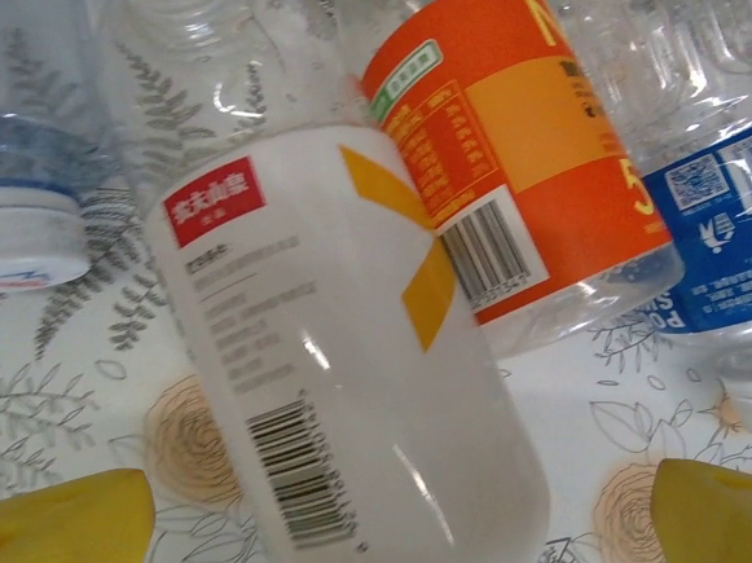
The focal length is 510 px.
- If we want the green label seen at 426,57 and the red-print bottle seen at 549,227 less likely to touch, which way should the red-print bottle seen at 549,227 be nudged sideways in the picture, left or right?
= right
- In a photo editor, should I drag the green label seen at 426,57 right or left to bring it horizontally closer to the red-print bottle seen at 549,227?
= right
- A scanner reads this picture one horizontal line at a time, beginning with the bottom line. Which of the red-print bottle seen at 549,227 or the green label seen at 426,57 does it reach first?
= the red-print bottle
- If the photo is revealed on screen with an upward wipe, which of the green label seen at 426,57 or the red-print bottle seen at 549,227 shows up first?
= the red-print bottle
